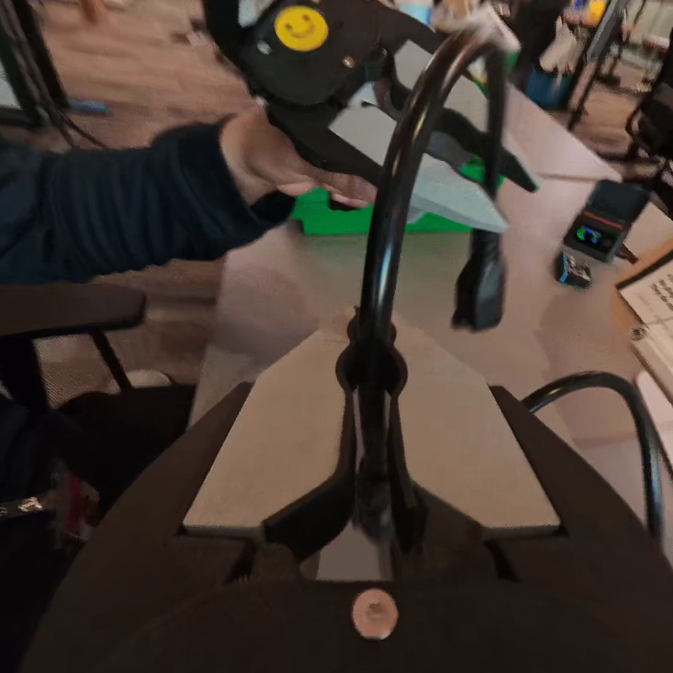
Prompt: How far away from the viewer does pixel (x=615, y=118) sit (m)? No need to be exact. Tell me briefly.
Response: 3.7 m.

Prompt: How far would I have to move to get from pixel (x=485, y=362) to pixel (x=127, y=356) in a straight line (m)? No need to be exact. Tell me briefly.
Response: ~1.3 m

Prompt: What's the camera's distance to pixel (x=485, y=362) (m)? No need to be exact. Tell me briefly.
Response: The depth is 0.4 m.

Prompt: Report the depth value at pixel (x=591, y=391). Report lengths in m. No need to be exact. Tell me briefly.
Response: 0.4 m, roughly.

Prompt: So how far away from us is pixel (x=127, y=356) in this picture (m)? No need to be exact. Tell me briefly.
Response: I'd say 1.3 m.

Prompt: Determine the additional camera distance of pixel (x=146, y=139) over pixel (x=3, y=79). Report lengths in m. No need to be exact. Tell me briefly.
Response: Around 1.9 m, I think.

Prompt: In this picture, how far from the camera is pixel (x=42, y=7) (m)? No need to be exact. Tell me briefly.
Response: Depth: 4.3 m.

